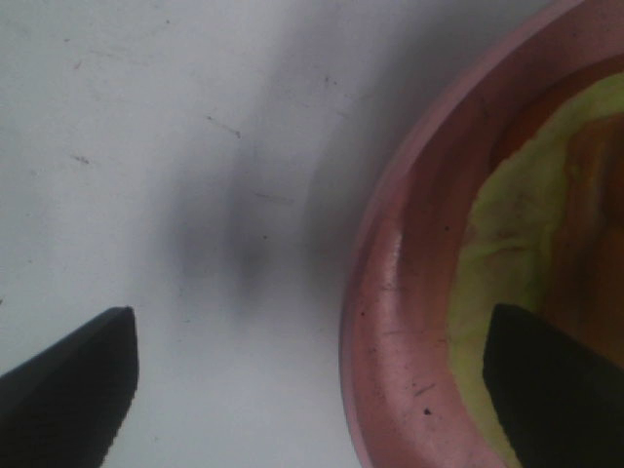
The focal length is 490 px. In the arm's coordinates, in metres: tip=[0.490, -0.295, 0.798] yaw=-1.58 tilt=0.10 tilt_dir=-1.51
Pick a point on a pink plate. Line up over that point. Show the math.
Pink plate: pixel (432, 165)
Going straight down, the gripper lands at: (296, 266)
Error right in the picture ≈ 0.039 m
Error up in the picture ≈ 0.035 m
Picture right, in the arm's axes = (cos(yaw), sin(yaw)) = (cos(-1.58), sin(-1.58)) = (-0.009, -1.000)
Picture up, in the arm's axes = (-sin(yaw), cos(yaw)) = (1.000, -0.009)
Move = error right × picture right + error up × picture up = 0.039 × (-0.009, -1.000) + 0.035 × (1.000, -0.009) = (0.035, -0.039) m
Target = tip + move = (0.490, -0.295) + (0.035, -0.039) = (0.525, -0.334) m
Length of the move = √(0.035² + (-0.039)²) = 0.052 m
Already lined up (within 0.02 m)? 0.052 ≥ 0.02, so no
